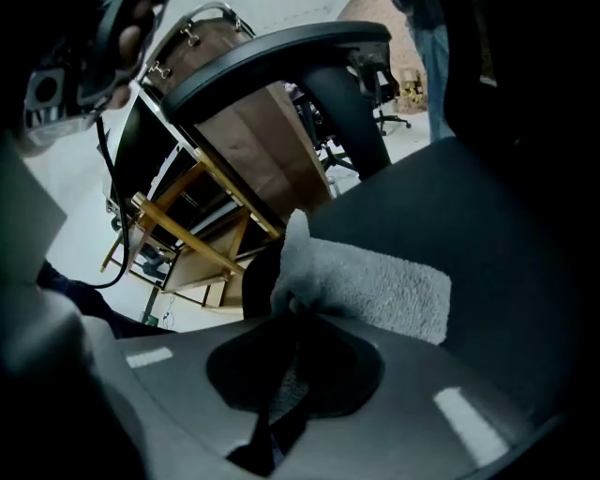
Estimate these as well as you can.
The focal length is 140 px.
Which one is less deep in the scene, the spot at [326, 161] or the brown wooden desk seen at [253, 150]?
The brown wooden desk seen at [253, 150].
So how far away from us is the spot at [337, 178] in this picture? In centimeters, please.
About 121.0 centimetres.
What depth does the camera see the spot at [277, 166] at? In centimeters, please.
About 44.7 centimetres.
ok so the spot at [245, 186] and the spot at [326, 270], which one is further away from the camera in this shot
The spot at [245, 186].
